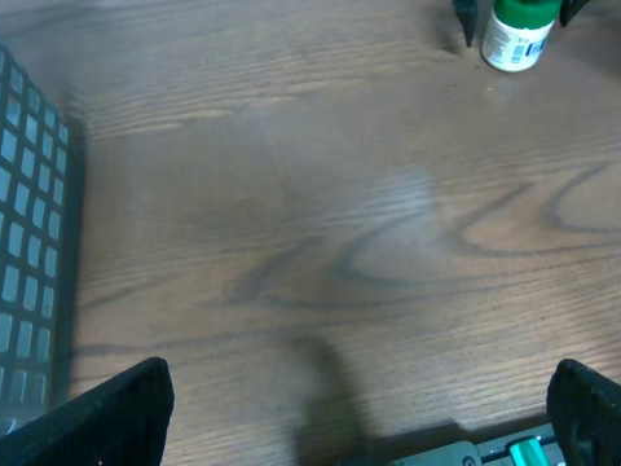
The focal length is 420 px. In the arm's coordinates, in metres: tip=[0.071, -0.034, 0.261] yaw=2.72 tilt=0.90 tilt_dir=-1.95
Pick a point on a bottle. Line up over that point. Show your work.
Bottle: pixel (522, 21)
Where the gripper would land: (371, 418)
Gap right in the picture ≈ 0.154 m
Gap up in the picture ≈ 0.366 m
Picture right, in the arm's axes = (cos(yaw), sin(yaw)) = (cos(2.72), sin(2.72)) = (-0.912, 0.409)
Picture up, in the arm's axes = (-sin(yaw), cos(yaw)) = (-0.409, -0.912)
Move = gap right × picture right + gap up × picture up = 0.154 × (-0.912, 0.409) + 0.366 × (-0.409, -0.912) = (-0.290, -0.271) m
New position = tip + move = (0.071, -0.034) + (-0.290, -0.271) = (-0.219, -0.305) m
Distance to move = √((-0.290)² + (-0.271)²) = 0.397 m
Already lined up (within 0.02 m)? 0.397 ≥ 0.02, so no
